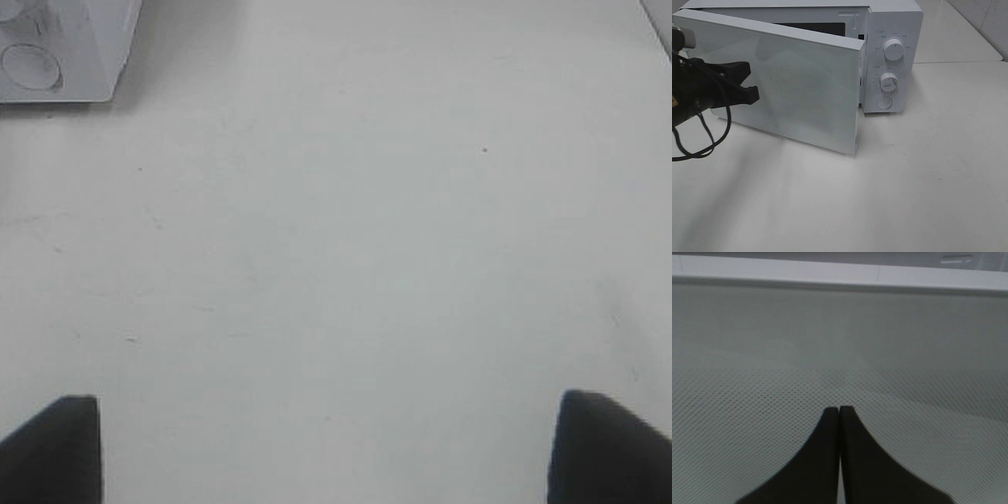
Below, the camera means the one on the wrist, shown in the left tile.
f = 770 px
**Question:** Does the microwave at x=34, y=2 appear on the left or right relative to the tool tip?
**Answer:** left

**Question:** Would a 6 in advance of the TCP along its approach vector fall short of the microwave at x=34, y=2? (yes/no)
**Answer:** yes

